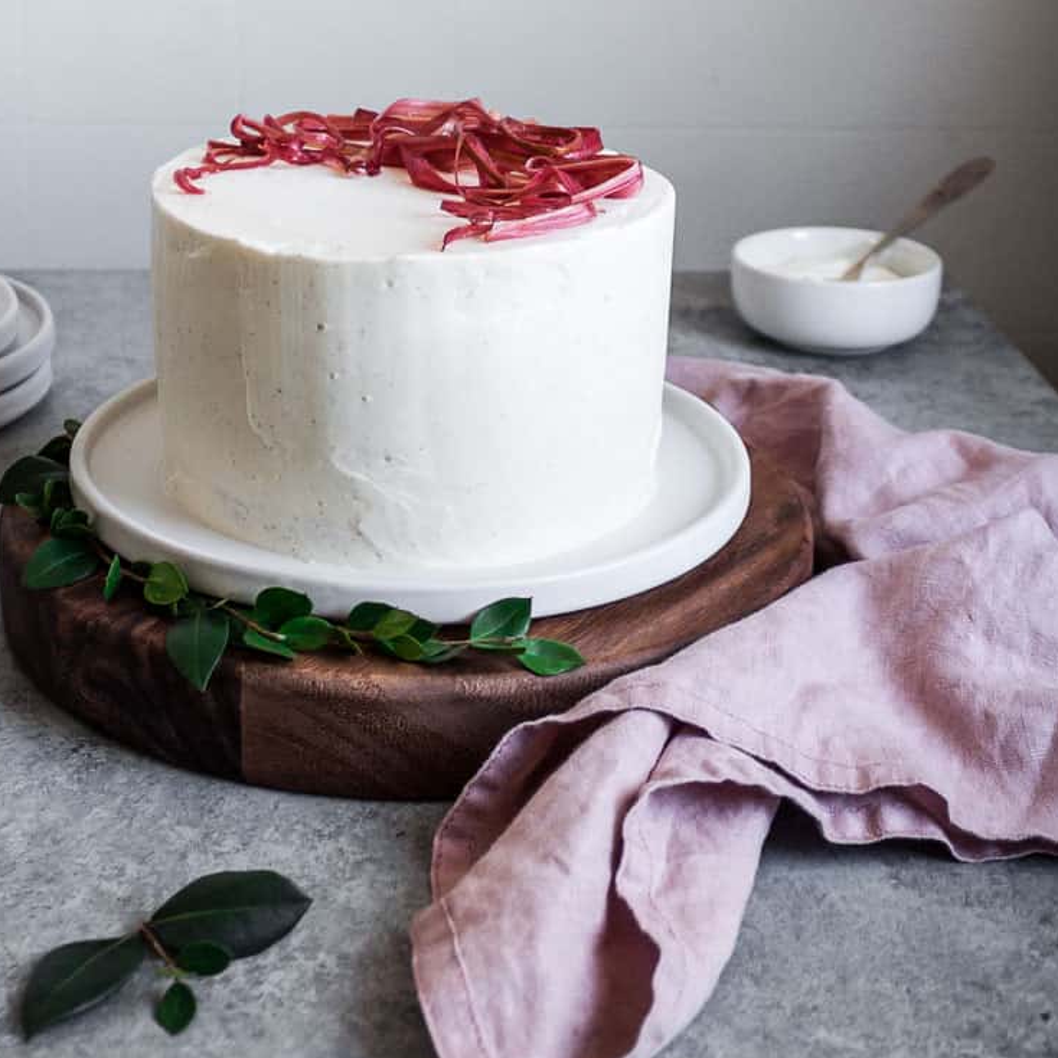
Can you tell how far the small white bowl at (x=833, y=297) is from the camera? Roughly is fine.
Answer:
1331 millimetres
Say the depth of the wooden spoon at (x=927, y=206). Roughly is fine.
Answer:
1362 millimetres
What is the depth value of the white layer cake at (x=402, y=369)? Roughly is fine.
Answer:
938 millimetres
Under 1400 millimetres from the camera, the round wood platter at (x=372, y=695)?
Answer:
Yes
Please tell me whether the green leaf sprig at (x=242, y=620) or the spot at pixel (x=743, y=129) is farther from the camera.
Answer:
The spot at pixel (x=743, y=129)
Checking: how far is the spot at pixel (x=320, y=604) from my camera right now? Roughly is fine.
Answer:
950 millimetres
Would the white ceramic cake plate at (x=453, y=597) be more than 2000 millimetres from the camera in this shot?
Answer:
No
